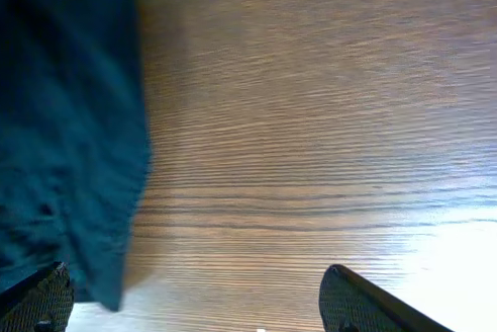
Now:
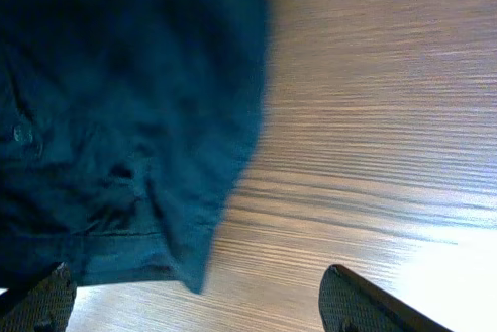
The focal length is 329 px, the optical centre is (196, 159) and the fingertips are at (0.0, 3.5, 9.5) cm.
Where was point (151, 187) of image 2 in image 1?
[67, 222]
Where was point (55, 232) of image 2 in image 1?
[5, 265]
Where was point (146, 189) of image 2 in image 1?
[64, 224]
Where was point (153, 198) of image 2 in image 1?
[70, 231]
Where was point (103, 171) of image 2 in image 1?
[32, 211]
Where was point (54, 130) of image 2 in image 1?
out of view
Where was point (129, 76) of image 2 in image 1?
[39, 129]
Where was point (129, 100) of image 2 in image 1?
[42, 149]
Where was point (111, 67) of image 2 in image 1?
[24, 122]
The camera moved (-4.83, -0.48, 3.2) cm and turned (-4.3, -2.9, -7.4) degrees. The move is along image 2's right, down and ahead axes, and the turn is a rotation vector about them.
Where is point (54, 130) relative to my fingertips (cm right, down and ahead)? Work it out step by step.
Match in image 1: out of view, so can't triangulate
Estimated depth ~ 23.7 cm
Right of the camera = (x - centre x) * depth / focal length = (54 - 196) * 23.7 / 329 = -10.2 cm
Down from the camera = (y - centre y) * depth / focal length = (130 - 159) * 23.7 / 329 = -2.1 cm
Offset = (right, down, depth) - fingertips = (-10.2, -2.1, 23.7) - (0.0, 3.5, 9.5) = (-10.2, -5.6, 14.2) cm
If I closed now, would that point be between the fingertips? no
